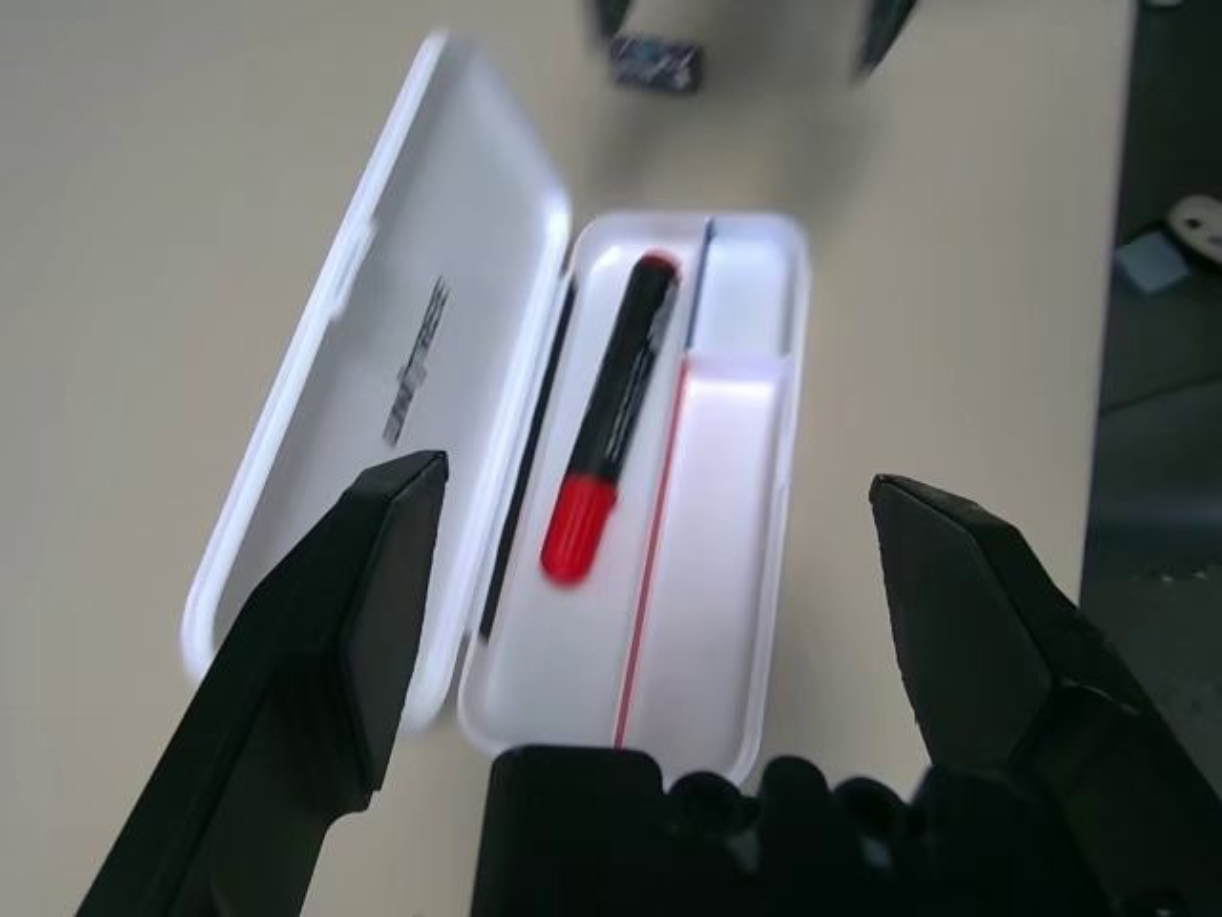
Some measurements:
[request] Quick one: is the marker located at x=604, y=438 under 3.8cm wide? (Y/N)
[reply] Y
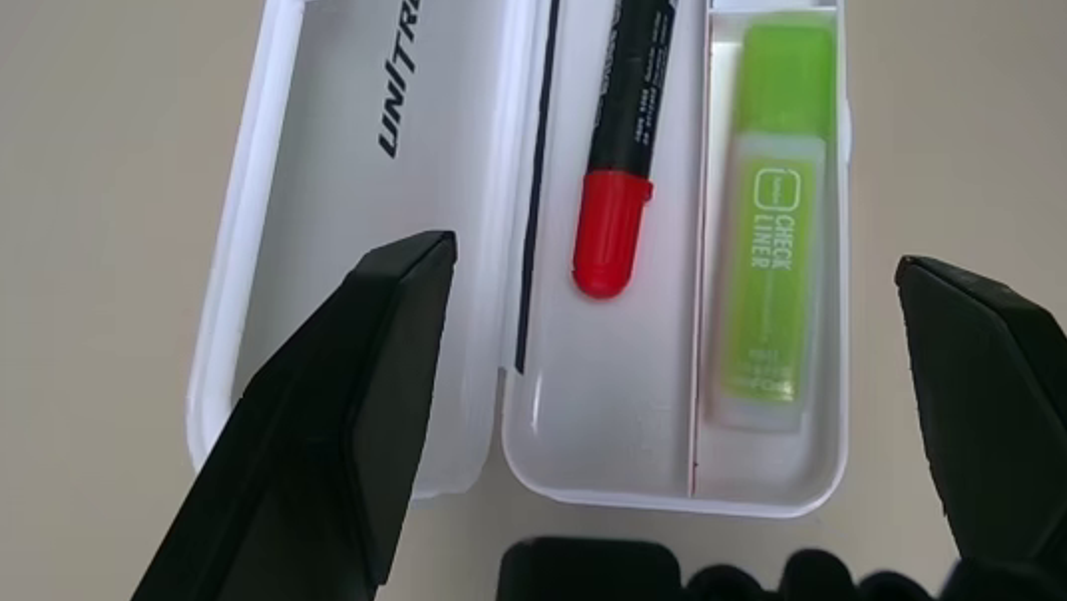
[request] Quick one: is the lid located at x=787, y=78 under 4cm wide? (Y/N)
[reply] Y
